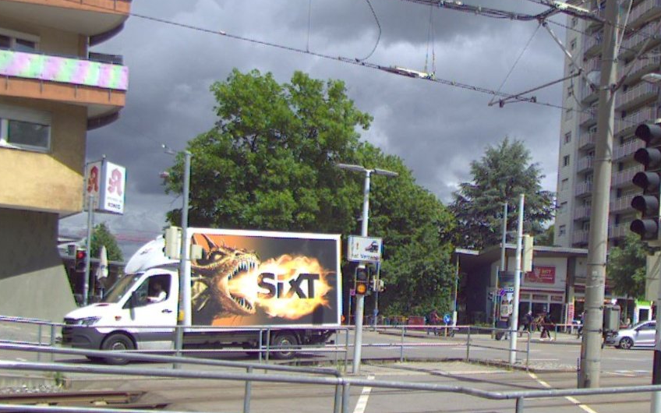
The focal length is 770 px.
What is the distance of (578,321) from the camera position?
1364 centimetres

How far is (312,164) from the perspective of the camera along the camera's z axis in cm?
3625

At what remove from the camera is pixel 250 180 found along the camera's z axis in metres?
32.7

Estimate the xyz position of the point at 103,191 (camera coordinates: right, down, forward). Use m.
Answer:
(-7.17, -0.43, 24.66)

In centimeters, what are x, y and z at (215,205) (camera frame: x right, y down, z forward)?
(-478, 1, 3233)

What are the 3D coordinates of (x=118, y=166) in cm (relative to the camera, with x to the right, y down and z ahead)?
(-689, -119, 2550)

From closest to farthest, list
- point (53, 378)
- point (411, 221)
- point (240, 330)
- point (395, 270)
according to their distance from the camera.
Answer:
1. point (53, 378)
2. point (240, 330)
3. point (395, 270)
4. point (411, 221)

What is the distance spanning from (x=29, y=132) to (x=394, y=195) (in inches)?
1675

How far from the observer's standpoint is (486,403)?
35.9 ft

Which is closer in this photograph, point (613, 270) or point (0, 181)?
point (0, 181)

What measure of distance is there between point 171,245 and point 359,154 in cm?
1610

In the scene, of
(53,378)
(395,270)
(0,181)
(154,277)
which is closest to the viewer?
(53,378)

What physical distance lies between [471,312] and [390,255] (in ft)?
26.1

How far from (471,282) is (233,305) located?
162 ft

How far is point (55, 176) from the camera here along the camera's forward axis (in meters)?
25.0

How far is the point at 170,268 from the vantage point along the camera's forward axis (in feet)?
60.3

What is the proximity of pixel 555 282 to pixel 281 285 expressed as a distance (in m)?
44.3

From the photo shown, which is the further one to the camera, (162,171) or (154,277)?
(162,171)

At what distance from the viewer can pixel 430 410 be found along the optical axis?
393 inches

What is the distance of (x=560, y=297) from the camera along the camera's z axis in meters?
58.7

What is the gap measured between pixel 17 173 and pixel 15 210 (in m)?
1.63

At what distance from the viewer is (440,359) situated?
18064 mm
